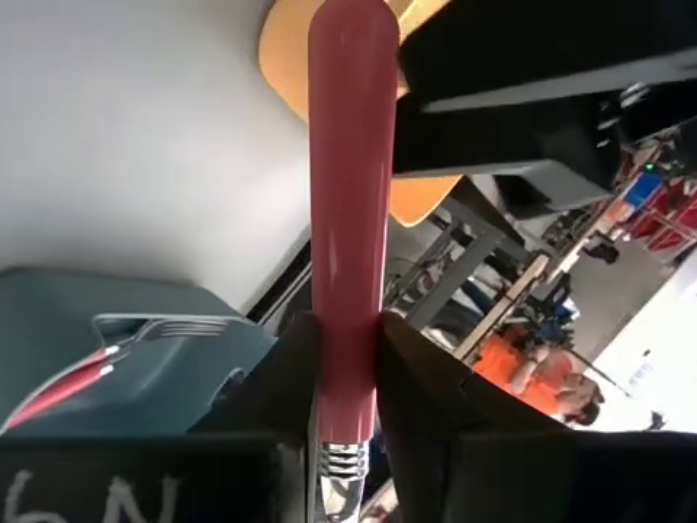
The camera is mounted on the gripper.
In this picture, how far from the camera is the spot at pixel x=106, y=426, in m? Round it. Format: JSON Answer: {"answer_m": 0.33}
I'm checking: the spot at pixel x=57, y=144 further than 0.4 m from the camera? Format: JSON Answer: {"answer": false}
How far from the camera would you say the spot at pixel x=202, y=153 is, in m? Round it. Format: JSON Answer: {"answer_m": 0.27}
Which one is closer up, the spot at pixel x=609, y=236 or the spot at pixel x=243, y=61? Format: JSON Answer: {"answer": "spot at pixel x=243, y=61"}
